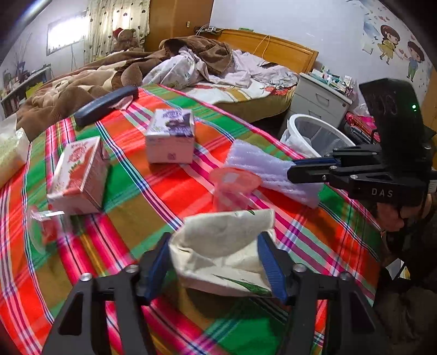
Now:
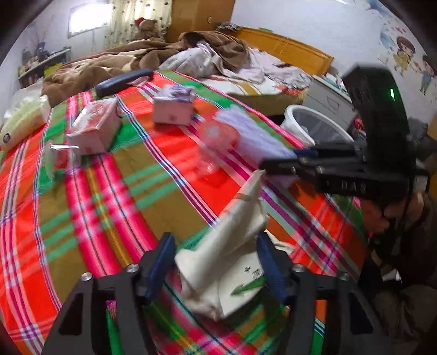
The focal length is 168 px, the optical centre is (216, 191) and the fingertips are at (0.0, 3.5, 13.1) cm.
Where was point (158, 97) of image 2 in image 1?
[152, 133]
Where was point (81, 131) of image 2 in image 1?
[63, 192]
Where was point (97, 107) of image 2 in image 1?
[77, 152]
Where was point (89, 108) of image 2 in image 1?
[68, 154]
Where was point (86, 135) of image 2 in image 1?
[70, 197]
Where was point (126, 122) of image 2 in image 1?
[115, 163]
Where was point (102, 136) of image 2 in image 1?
[89, 194]
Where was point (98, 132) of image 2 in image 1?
[83, 193]
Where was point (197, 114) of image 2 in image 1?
[199, 144]
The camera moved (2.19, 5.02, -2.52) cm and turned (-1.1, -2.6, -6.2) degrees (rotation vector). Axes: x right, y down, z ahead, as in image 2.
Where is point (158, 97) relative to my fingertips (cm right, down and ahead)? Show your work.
In image 1: (152, 133)
Lens distortion: too large to triangulate
Depth by eye ≈ 17.7 cm
Right of the camera ≈ -7.2 cm
Down from the camera ≈ -11.7 cm
Offset = (right, down, depth) − fingertips = (-7.2, -11.7, 17.7) − (0.0, 3.5, 13.1) = (-7.2, -15.2, 4.6) cm
Would closing now pinch that exact spot? no
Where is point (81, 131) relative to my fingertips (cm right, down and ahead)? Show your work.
In image 1: (63, 192)
Lens distortion: too large to triangulate
Depth by eye ≈ 12.9 cm
Right of the camera ≈ -14.7 cm
Down from the camera ≈ -6.5 cm
Offset = (right, down, depth) − fingertips = (-14.7, -6.5, 12.9) − (0.0, 3.5, 13.1) = (-14.7, -10.0, -0.2) cm
Would closing now pinch that exact spot? no
